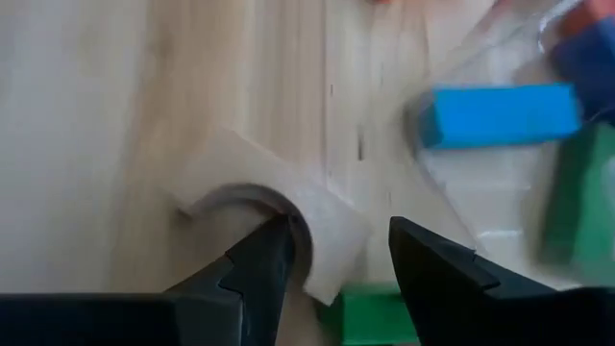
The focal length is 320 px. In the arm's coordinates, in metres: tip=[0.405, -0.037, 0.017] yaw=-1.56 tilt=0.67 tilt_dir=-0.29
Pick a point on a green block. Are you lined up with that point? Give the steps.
Green block: at (366, 317)
Going straight down, the gripper lands at: (343, 227)
Error right in the picture ≈ 0.006 m
Error up in the picture ≈ -0.028 m
Picture right, in the arm's axes = (cos(yaw), sin(yaw)) = (cos(-1.56), sin(-1.56)) = (0.011, -1.000)
Picture up, in the arm's axes = (-sin(yaw), cos(yaw)) = (1.000, 0.011)
Move = error right × picture right + error up × picture up = 0.006 × (0.011, -1.000) + (-0.028) × (1.000, 0.011) = (-0.028, -0.006) m
Goal = tip + move = (0.405, -0.037) + (-0.028, -0.006) = (0.377, -0.043) m
Distance to move = √((-0.028)² + (-0.006)²) = 0.029 m
Lined up (within 0.02 m)? 0.029 ≥ 0.02, so no
